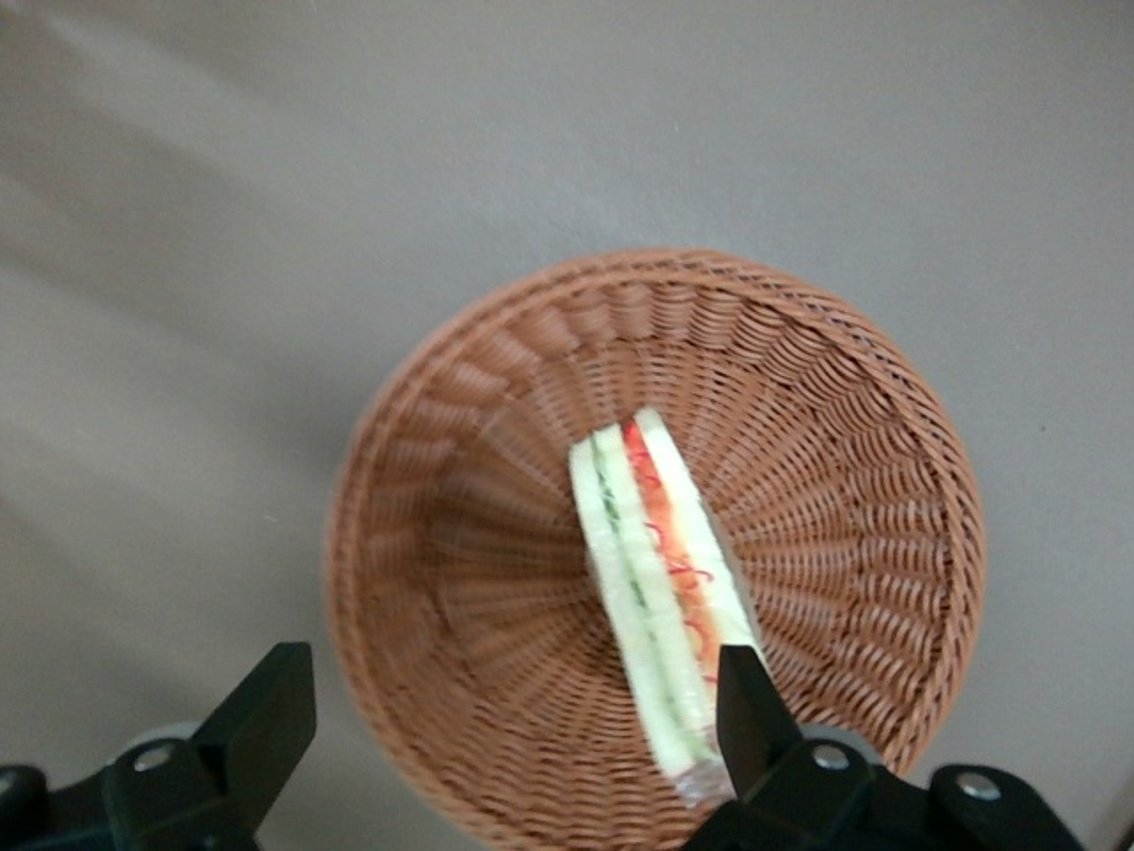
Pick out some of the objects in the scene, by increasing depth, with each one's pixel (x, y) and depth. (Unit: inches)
- wrapped sandwich: [672, 596]; 10.5 in
- brown wicker basket: [472, 632]; 13.8 in

